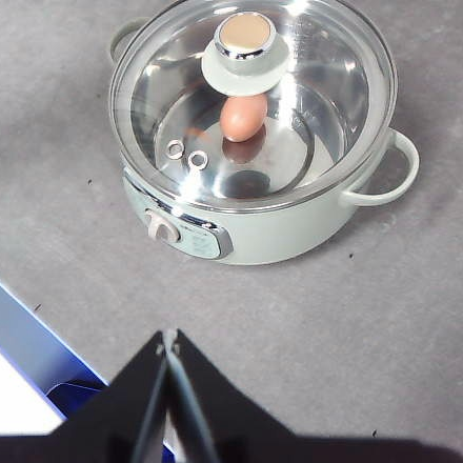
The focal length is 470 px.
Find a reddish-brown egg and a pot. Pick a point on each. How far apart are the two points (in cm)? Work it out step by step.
Reddish-brown egg: pixel (242, 117), depth ≈ 45.5 cm
Pot: pixel (278, 226), depth ≈ 38.3 cm
Difference across the image ≈ 11.0 cm
Depth difference = 45.5 - 38.3 = 7.2 cm
Straight-line distance = sqrt(difference across the image^2 + depth difference^2) = sqrt(11.0^2 + 7.2^2) = 13.1 cm
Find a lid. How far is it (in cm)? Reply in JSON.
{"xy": [252, 46], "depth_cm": 34.7}
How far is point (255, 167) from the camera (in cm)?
49.3
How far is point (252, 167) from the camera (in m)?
0.49
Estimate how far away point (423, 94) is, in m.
0.53
